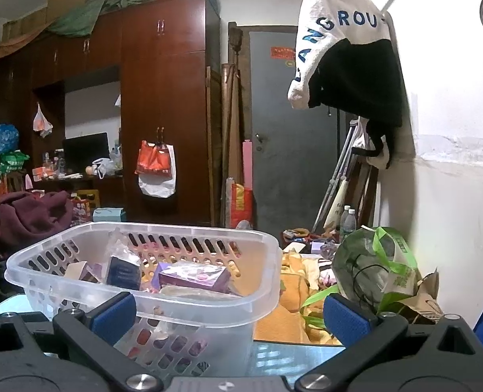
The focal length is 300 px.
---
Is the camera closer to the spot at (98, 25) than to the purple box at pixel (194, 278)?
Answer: nope
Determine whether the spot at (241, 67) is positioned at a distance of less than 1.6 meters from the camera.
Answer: nope
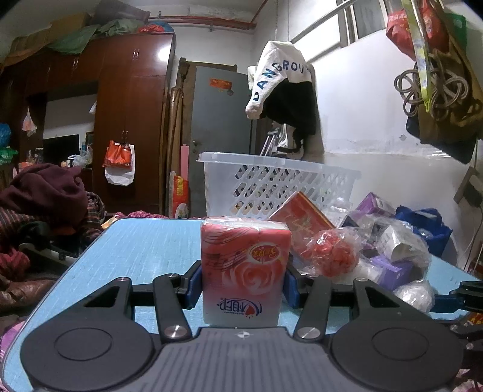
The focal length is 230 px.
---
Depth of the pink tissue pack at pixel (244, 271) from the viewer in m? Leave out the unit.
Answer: 0.129
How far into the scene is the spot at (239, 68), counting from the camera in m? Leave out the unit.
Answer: 2.654
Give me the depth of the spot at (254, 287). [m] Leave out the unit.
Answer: 0.131
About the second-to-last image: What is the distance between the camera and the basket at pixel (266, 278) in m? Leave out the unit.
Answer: 0.251
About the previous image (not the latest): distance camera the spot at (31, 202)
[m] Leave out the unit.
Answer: 0.900
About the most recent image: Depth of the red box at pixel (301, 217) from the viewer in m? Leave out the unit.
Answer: 0.220
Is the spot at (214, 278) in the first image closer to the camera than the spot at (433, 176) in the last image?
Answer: yep
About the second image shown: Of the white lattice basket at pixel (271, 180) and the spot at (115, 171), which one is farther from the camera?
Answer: spot at (115, 171)
